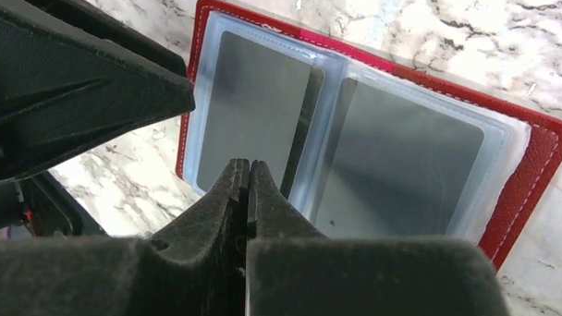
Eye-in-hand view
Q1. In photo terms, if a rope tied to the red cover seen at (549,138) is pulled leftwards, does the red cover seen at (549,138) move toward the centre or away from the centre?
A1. Toward the centre

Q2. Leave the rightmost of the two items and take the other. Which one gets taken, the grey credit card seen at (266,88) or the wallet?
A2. The grey credit card

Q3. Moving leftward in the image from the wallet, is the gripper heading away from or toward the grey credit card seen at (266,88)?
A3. Toward

